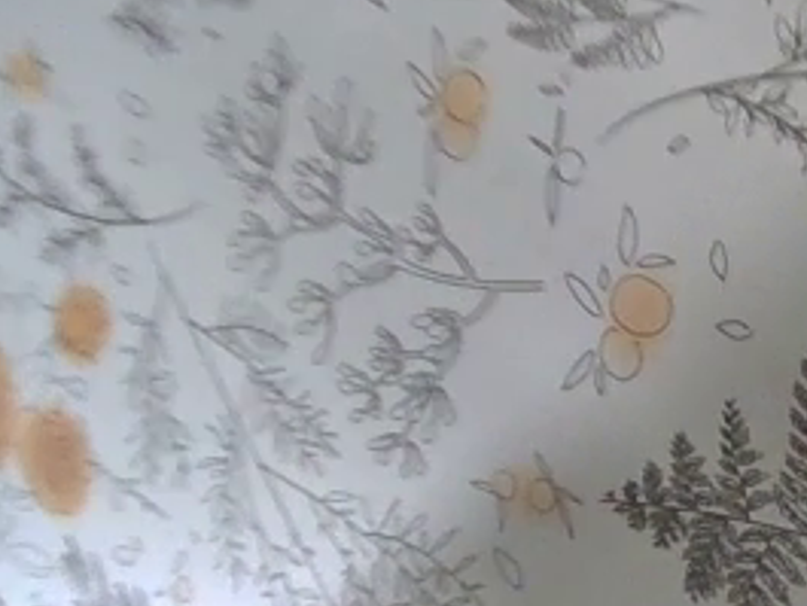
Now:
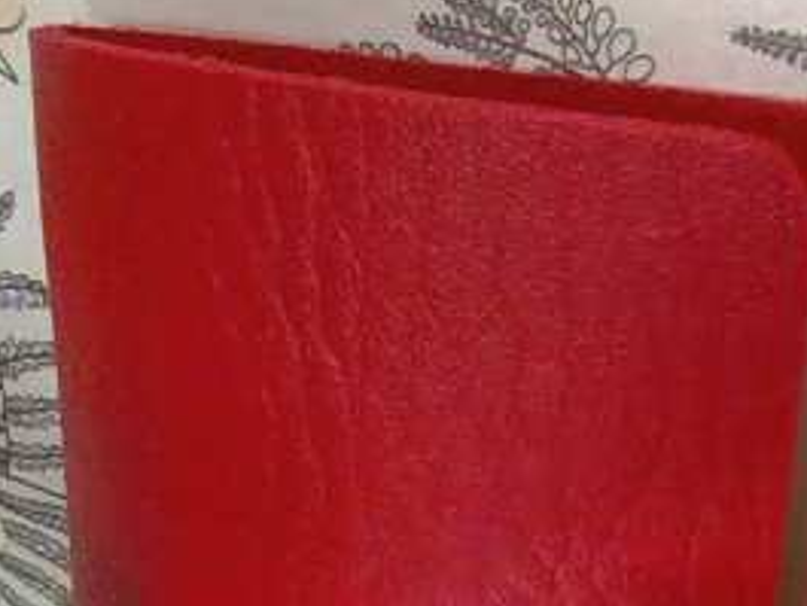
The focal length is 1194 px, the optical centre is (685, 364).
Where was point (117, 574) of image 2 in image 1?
out of view
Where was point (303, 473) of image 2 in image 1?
out of view
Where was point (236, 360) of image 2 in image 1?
out of view
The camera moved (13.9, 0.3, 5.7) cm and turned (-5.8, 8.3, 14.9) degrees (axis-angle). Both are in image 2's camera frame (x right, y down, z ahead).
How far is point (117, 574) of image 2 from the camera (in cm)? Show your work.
Match in image 1: out of view, so can't triangulate
Depth by eye ~ 10.7 cm
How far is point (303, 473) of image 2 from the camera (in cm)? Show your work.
Match in image 1: out of view, so can't triangulate
Depth by eye ~ 9.5 cm
